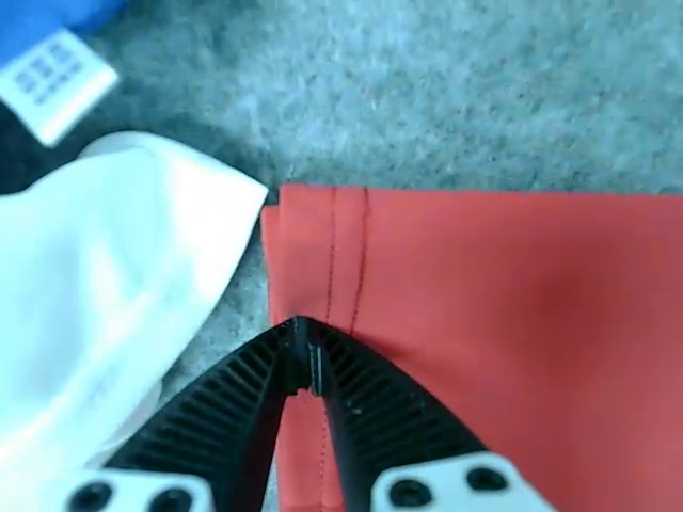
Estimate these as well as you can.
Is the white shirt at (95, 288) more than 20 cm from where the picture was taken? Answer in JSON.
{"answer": false}
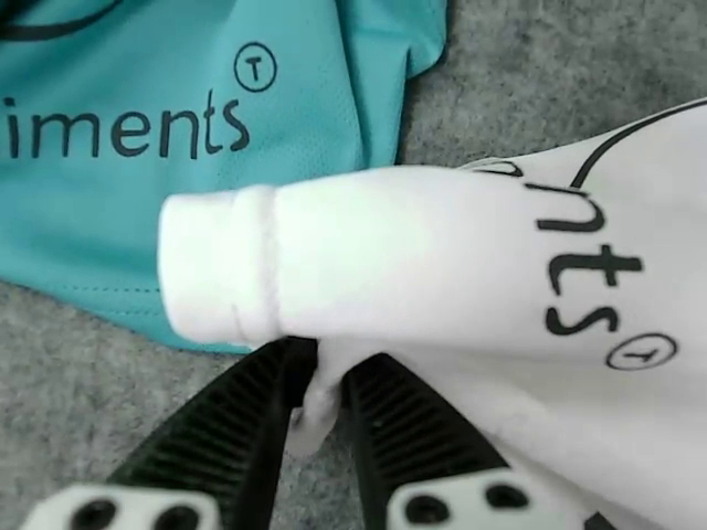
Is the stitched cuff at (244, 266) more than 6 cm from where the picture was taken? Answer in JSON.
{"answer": true}
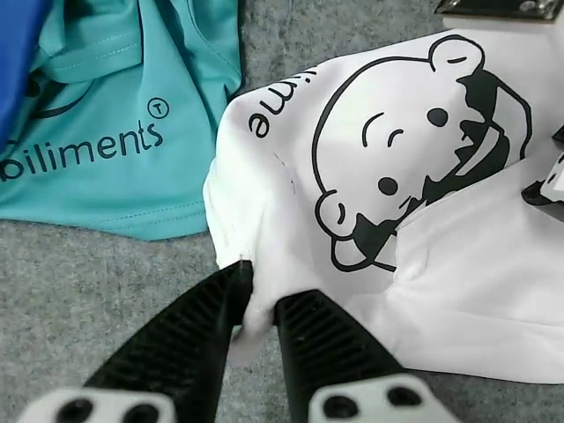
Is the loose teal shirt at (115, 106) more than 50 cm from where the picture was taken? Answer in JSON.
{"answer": false}
